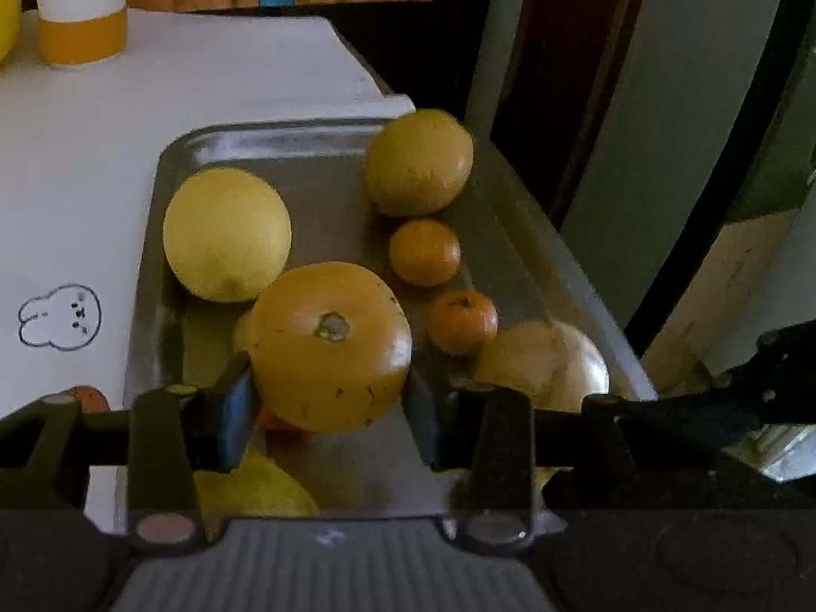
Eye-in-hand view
If we want the round orange fruit at x=425, y=251 and the blotchy yellow fruit at x=226, y=226 less likely to touch, which way should the round orange fruit at x=425, y=251 be nudged sideways in the picture, right or left?
Options: left | right
right
If the image were rotated by four quarter turns, would the blotchy yellow fruit at x=226, y=226 sit on the right or left?
Options: left | right
left
